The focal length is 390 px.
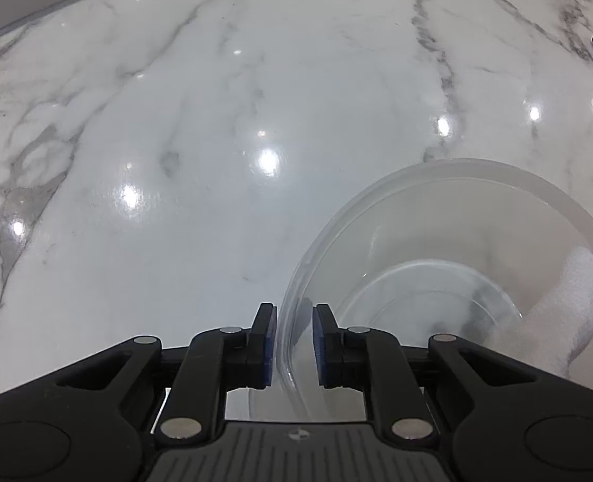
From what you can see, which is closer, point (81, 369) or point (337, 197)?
point (81, 369)

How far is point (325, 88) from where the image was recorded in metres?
0.283

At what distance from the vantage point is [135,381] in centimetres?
7.8

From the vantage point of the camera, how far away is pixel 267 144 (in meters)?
0.263

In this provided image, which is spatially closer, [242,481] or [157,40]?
[242,481]

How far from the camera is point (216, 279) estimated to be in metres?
0.225

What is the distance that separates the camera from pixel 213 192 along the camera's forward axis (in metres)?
0.249

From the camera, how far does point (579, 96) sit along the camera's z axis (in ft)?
0.950

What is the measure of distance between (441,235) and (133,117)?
23.6 centimetres

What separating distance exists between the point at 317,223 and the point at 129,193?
0.128 metres

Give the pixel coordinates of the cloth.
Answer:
[574,302]

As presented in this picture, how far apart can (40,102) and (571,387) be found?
400 millimetres

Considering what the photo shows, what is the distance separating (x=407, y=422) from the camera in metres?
0.063

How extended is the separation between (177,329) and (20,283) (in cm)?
12.4

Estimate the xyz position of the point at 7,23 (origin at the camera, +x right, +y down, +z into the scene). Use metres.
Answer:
(-1.113, -0.811, 1.023)

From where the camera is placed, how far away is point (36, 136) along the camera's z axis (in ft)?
0.894

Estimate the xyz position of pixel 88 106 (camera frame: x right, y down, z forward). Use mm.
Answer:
(-175, -110, 282)

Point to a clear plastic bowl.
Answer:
(490, 207)

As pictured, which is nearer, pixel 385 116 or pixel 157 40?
pixel 385 116
